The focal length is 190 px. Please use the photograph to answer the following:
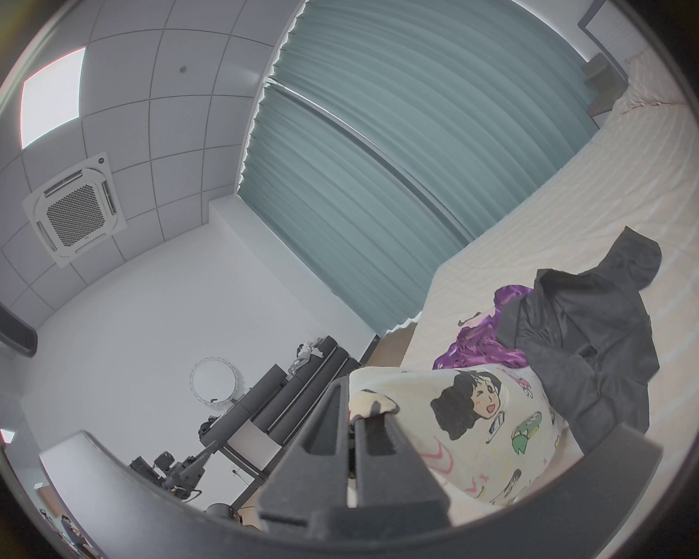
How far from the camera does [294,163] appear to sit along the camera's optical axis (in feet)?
5.80

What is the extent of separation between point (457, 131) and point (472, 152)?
177 mm

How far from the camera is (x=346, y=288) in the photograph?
7.539 ft

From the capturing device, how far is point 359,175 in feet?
5.03

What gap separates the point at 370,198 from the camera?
5.256ft

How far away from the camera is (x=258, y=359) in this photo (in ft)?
6.27

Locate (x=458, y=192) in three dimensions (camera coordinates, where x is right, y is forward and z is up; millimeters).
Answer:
(785, 1217, 627)

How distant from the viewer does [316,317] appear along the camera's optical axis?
2138 mm

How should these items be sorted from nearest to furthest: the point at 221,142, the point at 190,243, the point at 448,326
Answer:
the point at 448,326 < the point at 221,142 < the point at 190,243

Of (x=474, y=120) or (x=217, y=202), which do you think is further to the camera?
(x=217, y=202)

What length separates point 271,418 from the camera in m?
1.39

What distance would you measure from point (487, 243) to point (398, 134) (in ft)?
3.29

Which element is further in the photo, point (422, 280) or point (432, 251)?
point (422, 280)

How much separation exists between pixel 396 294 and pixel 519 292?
1632mm

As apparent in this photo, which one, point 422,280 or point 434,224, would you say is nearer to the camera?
point 434,224

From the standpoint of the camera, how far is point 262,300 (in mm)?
2270

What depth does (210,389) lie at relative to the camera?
1.48 m

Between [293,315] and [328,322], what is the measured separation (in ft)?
1.53

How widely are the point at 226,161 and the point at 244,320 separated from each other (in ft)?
6.45

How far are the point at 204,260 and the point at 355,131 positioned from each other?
227.9 centimetres

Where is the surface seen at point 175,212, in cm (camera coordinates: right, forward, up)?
(-213.7, 178.8, 82.4)

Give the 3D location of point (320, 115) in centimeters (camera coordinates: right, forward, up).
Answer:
(-24.8, 137.4, 143.8)

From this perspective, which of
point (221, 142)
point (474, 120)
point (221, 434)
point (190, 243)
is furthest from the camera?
point (190, 243)
